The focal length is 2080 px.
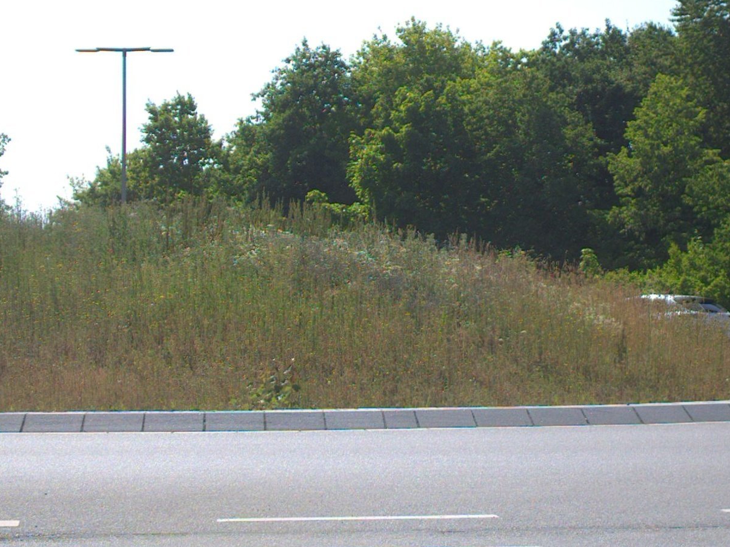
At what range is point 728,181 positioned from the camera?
5937cm

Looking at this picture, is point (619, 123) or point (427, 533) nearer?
point (427, 533)

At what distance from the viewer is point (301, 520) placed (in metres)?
11.6

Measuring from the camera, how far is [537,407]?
18.8 metres

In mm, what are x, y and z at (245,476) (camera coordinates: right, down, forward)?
(-808, 1359, 14006)

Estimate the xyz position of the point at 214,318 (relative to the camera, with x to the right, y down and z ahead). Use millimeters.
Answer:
(-1815, 539, 25123)

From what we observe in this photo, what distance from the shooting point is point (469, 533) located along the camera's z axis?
1119cm

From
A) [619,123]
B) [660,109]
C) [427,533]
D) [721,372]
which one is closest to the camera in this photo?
[427,533]

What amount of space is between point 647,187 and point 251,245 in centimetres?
4096

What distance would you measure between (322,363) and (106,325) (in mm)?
2963

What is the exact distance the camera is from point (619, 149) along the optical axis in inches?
2833

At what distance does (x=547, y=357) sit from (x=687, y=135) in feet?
144

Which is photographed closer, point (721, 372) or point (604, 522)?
point (604, 522)

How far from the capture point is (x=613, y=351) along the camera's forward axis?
24451mm

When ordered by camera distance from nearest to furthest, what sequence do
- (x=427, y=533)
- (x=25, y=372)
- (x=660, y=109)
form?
(x=427, y=533)
(x=25, y=372)
(x=660, y=109)

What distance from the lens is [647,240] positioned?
67.6 meters

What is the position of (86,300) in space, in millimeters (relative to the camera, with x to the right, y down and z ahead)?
(-3540, 341, 26348)

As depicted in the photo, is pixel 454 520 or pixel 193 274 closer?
pixel 454 520

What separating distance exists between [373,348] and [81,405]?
3697 millimetres

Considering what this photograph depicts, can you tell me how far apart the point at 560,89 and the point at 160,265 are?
4637 centimetres

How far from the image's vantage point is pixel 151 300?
2580 cm

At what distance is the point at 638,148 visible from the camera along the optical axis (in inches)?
2823

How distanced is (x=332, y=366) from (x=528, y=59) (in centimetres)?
5626
